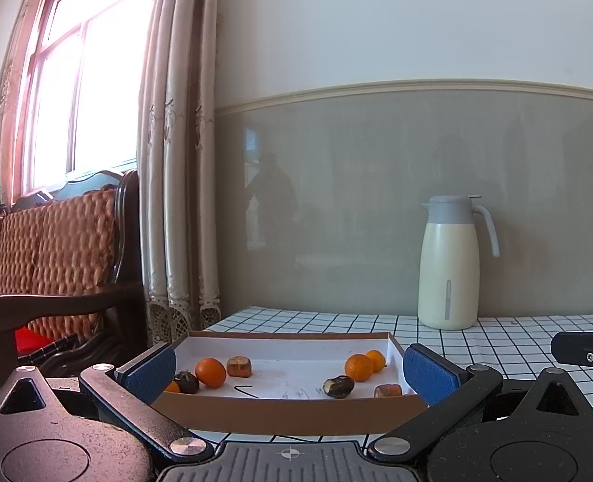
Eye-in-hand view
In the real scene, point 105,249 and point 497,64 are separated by 1.177 m, point to point.
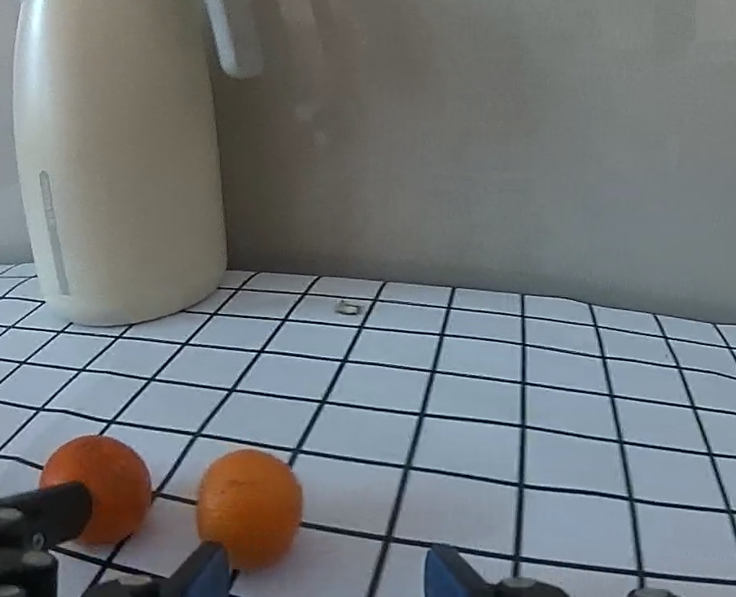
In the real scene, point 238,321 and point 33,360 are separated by 0.129 m, point to point.
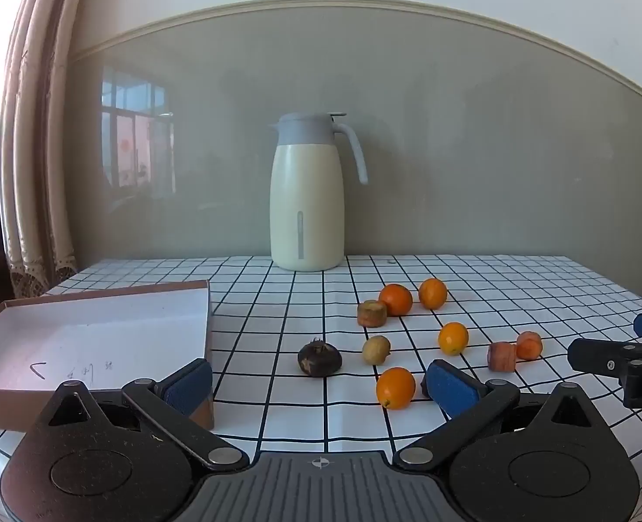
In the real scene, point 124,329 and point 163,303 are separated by 0.061 m, point to point.
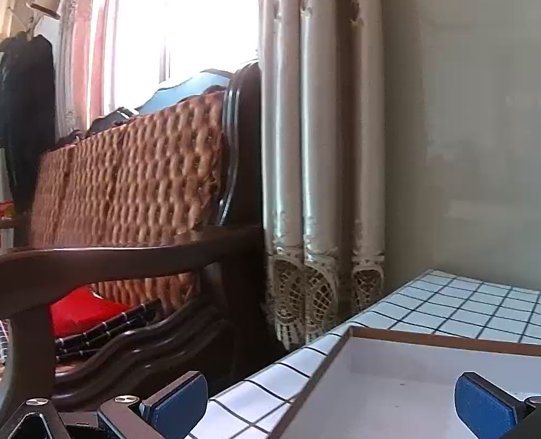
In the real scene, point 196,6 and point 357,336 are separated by 1.269 m, point to point.
